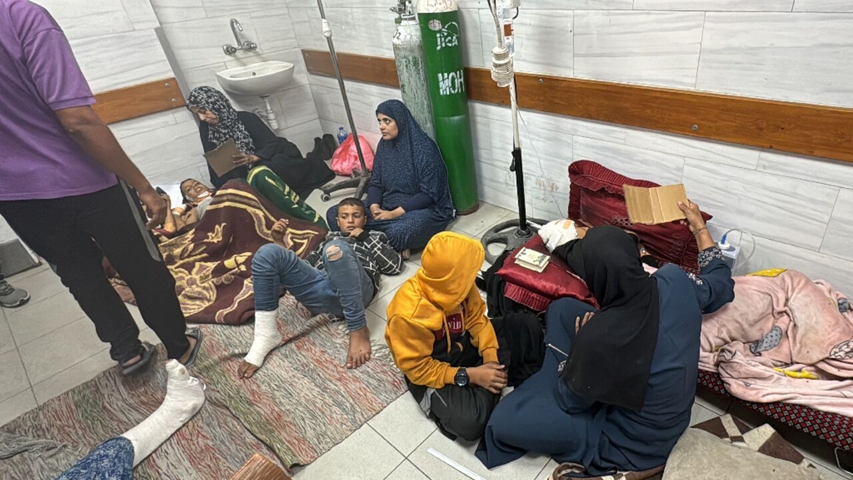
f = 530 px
Tell me the distance from the viewpoint to the maroon floral blanket at (225, 255). A rough figure will do. Around 247 centimeters.
Let me check the distance from the red cushion at (612, 209) to the maroon floral blanket at (225, 255). A rough figure will do. Around 186 centimeters.
